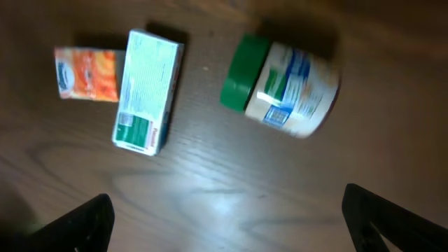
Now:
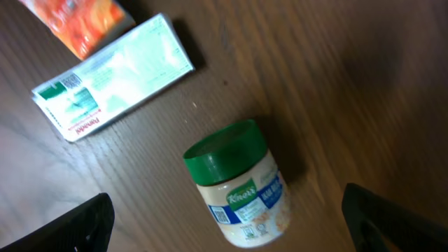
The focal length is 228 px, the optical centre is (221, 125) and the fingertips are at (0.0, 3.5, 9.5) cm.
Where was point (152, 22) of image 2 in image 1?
[131, 40]
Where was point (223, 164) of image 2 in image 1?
[242, 77]
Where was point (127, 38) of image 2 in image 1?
[127, 64]
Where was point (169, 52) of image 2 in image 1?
[155, 48]
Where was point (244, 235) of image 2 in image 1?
[306, 116]
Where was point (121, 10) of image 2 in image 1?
[110, 51]
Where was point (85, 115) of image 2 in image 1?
[147, 132]
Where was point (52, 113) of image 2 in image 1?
[131, 145]
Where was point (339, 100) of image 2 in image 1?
out of view
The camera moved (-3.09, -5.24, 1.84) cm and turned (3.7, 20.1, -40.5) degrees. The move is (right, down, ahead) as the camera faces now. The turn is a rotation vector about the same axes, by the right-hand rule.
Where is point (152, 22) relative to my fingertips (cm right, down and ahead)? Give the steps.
Match in image 1: (131, 40)
Lens distortion: small
Without the rotation = (131, 40) rotated by (-3.7, -20.1, 40.5) degrees = (123, -28)
Parallax in y = -28 - 22 = -50 px
Pixels from centre = -28 - 125 = -153 px
Depth = (focal length * move down - pixels from centre * move ahead) / parallax = (228 * (-5.24) - (-153) * 1.84) / (-50) = (-1194.72 - (-281.52)) / (-50) = -913.2 / (-50) = 18.3 cm
Right of the camera = (x - centre x) * depth / focal length = (152 - 221) * 18.3 / 228 = -5.5 cm
Down from the camera = (y - centre y) * depth / focal length = (22 - 125) * 18.3 / 228 = -8.3 cm
From the fingertips = (right, down, depth) - fingertips = (-5.5, -8.3, 18.3) - (0.0, 3.5, 9.5) = (-5.5, -11.8, 8.8) cm
Between the fingers? no
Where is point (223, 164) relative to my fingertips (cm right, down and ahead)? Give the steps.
Match in image 1: (242, 77)
Lens distortion: small
Without the rotation = (242, 77) rotated by (-3.7, -20.1, 40.5) degrees = (189, 89)
Parallax in y = 89 - 164 = -75 px
Pixels from centre = 89 - 125 = -36 px
Depth = (focal length * move down - pixels from centre * move ahead) / parallax = (228 * (-5.24) - (-36) * 1.84) / (-75) = (-1194.72 - (-66.24)) / (-75) = -1128.48 / (-75) = 15.0 cm
Right of the camera = (x - centre x) * depth / focal length = (223 - 221) * 15.0 / 228 = 0.1 cm
Down from the camera = (y - centre y) * depth / focal length = (164 - 125) * 15.0 / 228 = 2.6 cm
From the fingertips = (right, down, depth) - fingertips = (0.1, 2.6, 15.0) - (0.0, 3.5, 9.5) = (0.1, -0.9, 5.5) cm
Between the fingers? no
